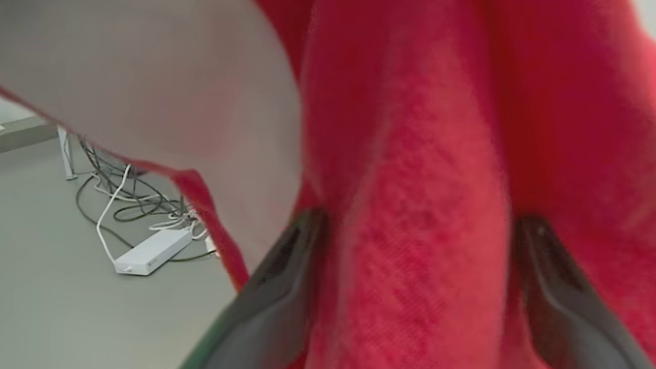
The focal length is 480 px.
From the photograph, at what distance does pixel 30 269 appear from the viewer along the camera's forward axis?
136.5cm

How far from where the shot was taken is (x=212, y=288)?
117.2 cm

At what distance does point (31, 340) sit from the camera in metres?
1.08

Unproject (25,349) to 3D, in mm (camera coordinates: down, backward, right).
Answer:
(330, -1048, -595)

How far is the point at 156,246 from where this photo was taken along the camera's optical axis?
1344mm

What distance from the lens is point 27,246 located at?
1.50m

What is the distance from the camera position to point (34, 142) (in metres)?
2.50

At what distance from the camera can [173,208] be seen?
1.59 m

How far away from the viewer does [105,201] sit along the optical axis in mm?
1742

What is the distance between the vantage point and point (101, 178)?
192.8cm
